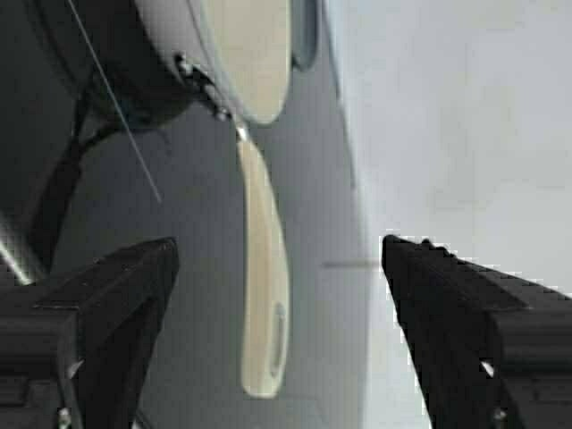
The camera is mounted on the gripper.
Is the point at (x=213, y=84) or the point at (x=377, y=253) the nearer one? point at (x=213, y=84)
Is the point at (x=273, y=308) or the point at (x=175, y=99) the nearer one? point at (x=273, y=308)
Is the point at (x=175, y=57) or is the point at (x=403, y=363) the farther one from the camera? point at (x=403, y=363)
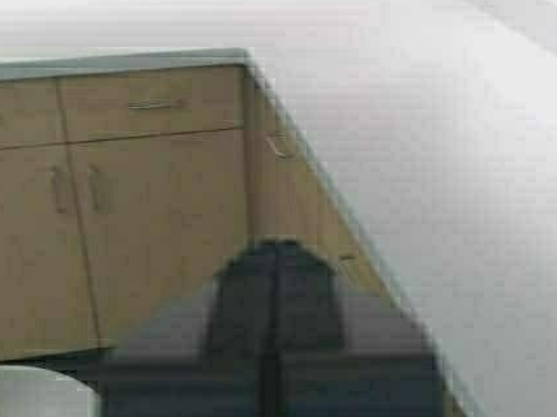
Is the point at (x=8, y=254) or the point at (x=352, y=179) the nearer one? point at (x=352, y=179)
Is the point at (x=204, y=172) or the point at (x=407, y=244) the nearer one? point at (x=407, y=244)
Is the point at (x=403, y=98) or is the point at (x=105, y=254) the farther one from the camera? point at (x=105, y=254)
